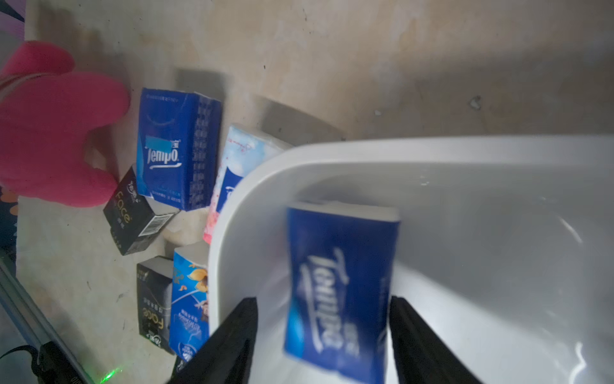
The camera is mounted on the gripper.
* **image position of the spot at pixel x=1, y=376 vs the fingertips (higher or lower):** lower
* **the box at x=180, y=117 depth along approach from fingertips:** 74 mm
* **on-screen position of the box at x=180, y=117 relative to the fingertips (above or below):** above
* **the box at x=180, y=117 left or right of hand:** left
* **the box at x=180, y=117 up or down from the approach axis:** up
